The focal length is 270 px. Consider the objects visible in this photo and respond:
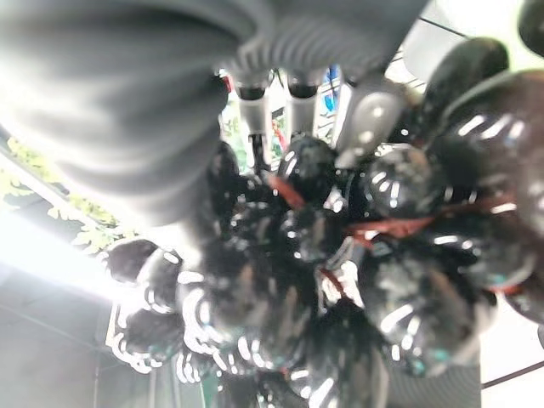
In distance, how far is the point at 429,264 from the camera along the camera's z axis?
69mm

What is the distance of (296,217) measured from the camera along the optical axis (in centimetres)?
8.0

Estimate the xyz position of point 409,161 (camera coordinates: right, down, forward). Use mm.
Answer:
(39, -15, 70)

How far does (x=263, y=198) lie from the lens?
95 millimetres

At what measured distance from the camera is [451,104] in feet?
0.27

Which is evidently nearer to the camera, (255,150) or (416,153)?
(416,153)

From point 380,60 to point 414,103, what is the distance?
4.1cm

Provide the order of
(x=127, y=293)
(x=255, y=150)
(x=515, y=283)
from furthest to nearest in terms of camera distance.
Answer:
(x=255, y=150) → (x=127, y=293) → (x=515, y=283)

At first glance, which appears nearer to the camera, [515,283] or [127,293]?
[515,283]

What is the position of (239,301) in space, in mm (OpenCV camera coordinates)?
(-5, 22, 70)

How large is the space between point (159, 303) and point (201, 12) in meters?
0.08

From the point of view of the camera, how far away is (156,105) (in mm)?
45

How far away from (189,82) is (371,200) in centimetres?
5.7

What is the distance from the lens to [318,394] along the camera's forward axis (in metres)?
0.07

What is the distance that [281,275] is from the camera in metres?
0.08

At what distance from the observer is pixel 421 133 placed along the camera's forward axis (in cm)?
9.3

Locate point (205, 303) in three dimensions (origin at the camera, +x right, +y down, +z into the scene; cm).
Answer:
(-1.5, 2.3, 7.1)

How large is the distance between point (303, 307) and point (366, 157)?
5.0cm

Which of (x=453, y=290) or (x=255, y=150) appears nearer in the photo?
(x=453, y=290)

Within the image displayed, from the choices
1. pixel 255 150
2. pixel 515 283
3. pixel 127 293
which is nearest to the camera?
pixel 515 283

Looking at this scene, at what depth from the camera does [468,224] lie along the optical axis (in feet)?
0.22

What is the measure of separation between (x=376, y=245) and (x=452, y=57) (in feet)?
0.23

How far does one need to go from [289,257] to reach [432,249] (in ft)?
0.13
